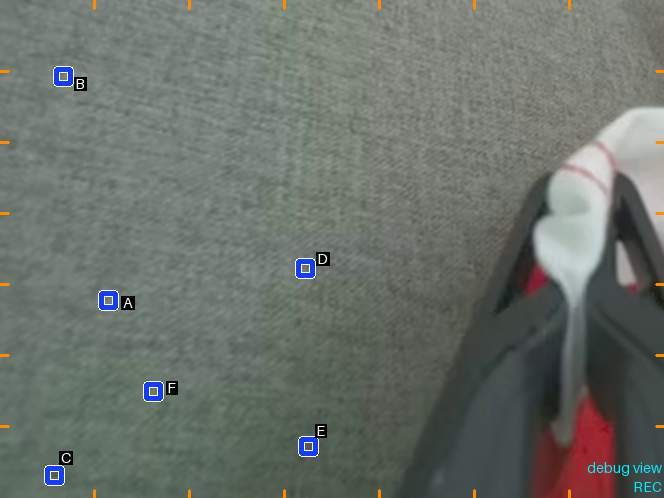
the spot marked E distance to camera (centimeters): 11.9
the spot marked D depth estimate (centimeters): 13.1
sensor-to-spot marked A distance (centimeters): 11.9
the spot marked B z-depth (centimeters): 13.1
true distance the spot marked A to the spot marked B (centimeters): 3.7
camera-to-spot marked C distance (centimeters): 10.8
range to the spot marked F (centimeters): 11.6
